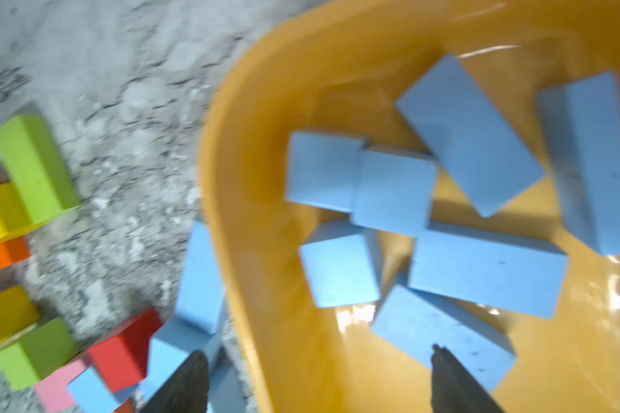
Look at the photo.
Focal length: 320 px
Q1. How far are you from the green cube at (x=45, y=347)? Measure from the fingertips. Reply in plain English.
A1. 24.2 cm.

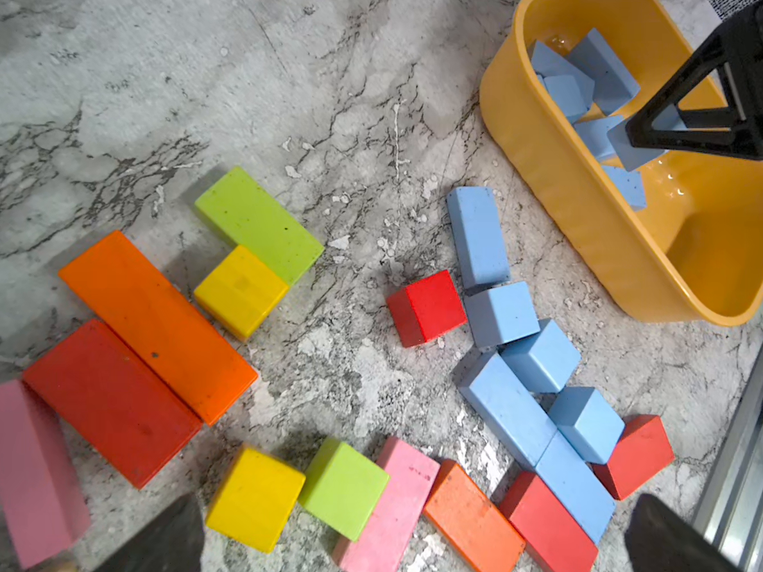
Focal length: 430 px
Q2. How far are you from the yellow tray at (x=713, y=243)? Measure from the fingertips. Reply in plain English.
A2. 35.7 cm.

